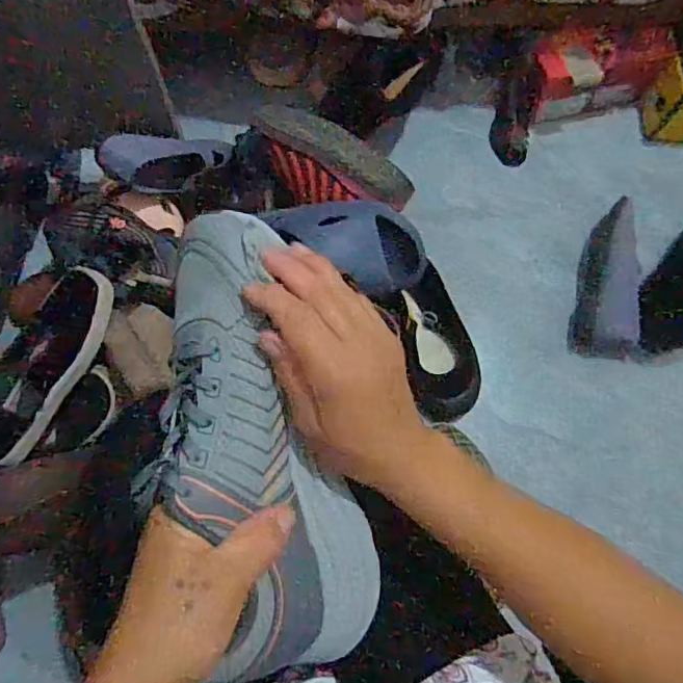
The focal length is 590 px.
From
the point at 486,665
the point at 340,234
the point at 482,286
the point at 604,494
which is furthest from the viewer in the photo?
the point at 482,286

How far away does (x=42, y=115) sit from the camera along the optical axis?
59.8 centimetres

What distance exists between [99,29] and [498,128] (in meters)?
0.571

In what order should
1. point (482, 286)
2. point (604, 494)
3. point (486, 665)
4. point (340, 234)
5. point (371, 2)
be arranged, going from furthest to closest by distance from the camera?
1. point (482, 286)
2. point (604, 494)
3. point (371, 2)
4. point (340, 234)
5. point (486, 665)

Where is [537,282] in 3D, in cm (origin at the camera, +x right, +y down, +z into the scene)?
(28.1, -8.6, 84.2)

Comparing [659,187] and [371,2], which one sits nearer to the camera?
[371,2]

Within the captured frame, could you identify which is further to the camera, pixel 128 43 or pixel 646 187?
pixel 646 187

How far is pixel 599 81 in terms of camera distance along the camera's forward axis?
84.5 centimetres

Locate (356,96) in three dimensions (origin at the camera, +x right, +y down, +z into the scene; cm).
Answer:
(2.0, -34.2, 79.5)

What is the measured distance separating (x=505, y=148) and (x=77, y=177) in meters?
0.619

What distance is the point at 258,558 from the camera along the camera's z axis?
302 mm

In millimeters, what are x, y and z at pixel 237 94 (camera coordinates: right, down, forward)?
(-134, -319, 733)

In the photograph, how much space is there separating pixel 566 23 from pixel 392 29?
9.73 inches

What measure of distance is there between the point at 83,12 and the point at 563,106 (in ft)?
2.195

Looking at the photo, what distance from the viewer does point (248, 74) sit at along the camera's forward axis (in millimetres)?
726

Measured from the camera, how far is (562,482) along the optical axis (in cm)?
78.8

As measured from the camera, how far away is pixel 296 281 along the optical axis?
329 millimetres

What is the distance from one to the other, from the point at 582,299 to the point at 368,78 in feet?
1.402

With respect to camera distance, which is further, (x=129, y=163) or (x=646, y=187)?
(x=646, y=187)

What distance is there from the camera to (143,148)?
69.1cm

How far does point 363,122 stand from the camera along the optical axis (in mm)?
826

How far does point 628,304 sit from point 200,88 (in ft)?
2.053

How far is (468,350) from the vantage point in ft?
2.587
